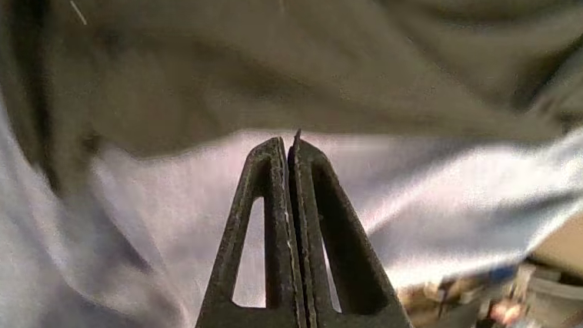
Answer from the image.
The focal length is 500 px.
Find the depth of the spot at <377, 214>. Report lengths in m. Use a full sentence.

Measured from the camera, the spot at <377, 214> is 0.25 metres away.

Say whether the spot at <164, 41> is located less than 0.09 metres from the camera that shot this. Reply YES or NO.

NO

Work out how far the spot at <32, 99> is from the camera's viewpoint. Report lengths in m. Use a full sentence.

The spot at <32, 99> has a depth from the camera of 0.13 metres.

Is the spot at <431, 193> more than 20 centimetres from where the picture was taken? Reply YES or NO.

YES

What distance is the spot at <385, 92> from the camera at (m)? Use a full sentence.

Looking through the camera, the spot at <385, 92> is about 0.22 metres away.

